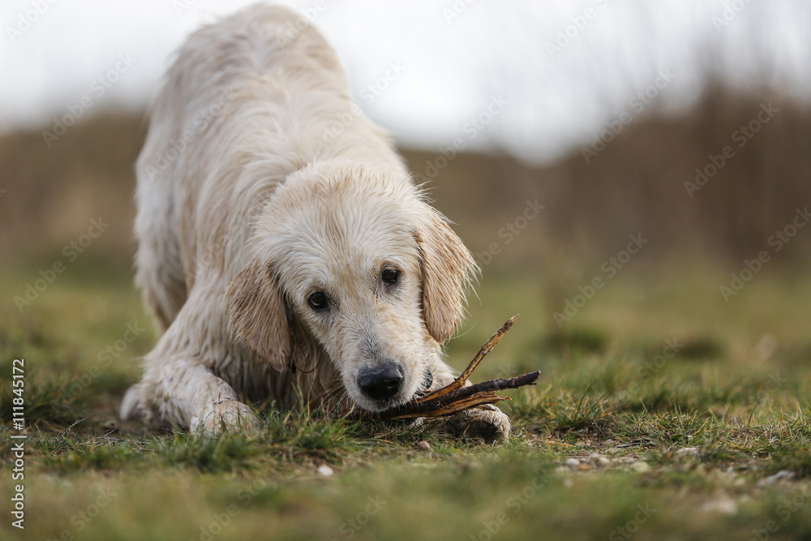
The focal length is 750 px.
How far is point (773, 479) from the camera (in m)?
2.746
